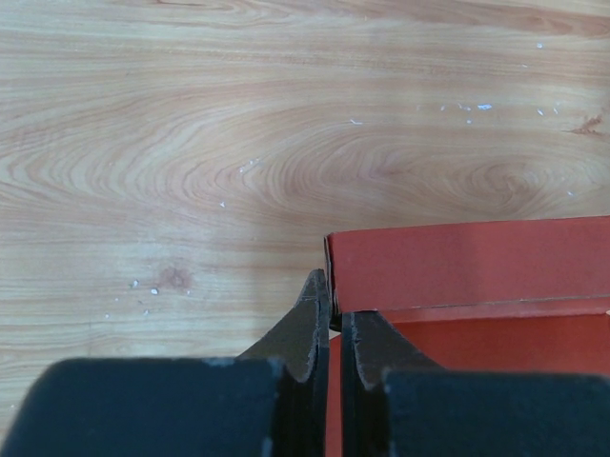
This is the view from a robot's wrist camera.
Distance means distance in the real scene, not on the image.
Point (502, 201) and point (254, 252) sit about 15 centimetres from each other.
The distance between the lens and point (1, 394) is 21 centimetres.
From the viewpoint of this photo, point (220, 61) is 22 centimetres away.
